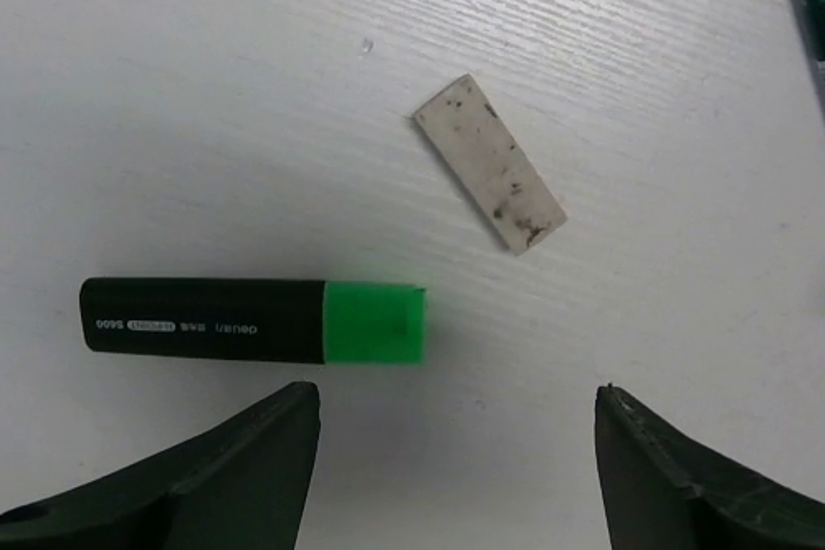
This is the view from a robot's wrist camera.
The straight-line distance between the dirty whitish eraser seen at (462,123) and the green cap seen at (374,321) is 6.6 cm.
To fit around the green cap seen at (374,321), the fingers should spread 3.2 cm.
The width of the dirty whitish eraser seen at (462,123) is 2.0 cm.
In this image, the depth of the green cap seen at (374,321) is roughly 20.5 cm.
In real life, the dirty whitish eraser seen at (462,123) is about 5.3 cm long.
